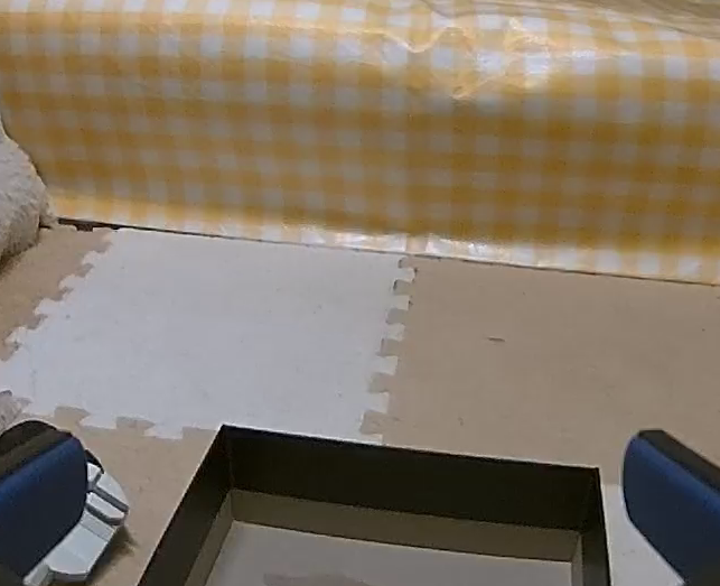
please estimate depth for the surface at <127, 91> Answer: 74.1 cm
Is the surface at <291, 192> less than 50 cm from the camera? Answer: no
Is the surface at <625, 344> or the surface at <175, 200> the nearer one? Answer: the surface at <625, 344>
What distance is there between the surface at <175, 200> and the surface at <625, 344>? Answer: 45.4 cm
I'd like the distance from the camera to the surface at <148, 149>. Answer: 78.3 cm
How far off is the surface at <203, 152> from whoever took this picture? Answer: 77.6 cm
what is distance of the surface at <630, 268> to the camera Answer: 76.6 cm
